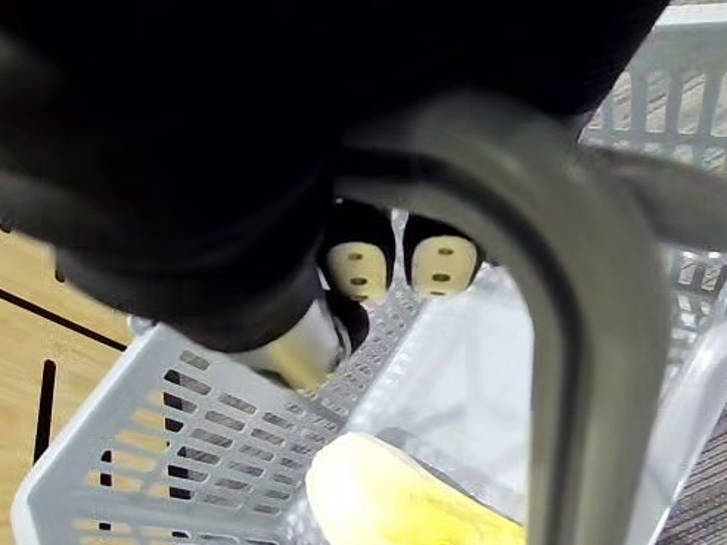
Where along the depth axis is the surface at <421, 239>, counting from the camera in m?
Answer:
0.092 meters
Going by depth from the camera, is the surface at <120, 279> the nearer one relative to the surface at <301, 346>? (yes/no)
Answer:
yes
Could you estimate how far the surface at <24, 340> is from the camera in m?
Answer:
0.654 meters
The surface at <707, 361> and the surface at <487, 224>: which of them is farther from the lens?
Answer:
the surface at <707, 361>
